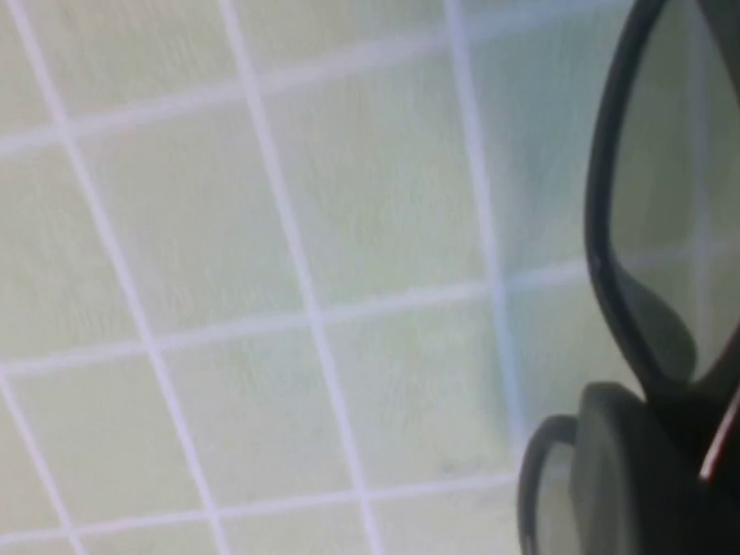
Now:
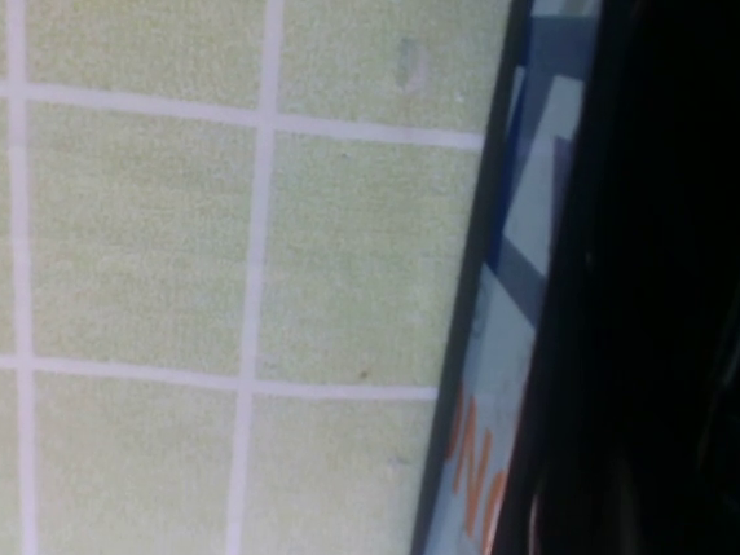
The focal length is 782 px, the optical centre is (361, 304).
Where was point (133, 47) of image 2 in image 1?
out of view
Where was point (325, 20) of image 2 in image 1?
out of view
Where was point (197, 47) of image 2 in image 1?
out of view
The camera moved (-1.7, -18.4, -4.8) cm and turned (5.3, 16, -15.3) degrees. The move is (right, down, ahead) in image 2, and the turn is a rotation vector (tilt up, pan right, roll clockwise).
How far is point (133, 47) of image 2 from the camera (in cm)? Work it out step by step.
Same point in image 1: out of view, so can't triangulate
Estimated depth ≈ 12.7 cm
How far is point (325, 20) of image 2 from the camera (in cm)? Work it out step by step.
Same point in image 1: out of view, so can't triangulate
Estimated depth ≈ 12.7 cm
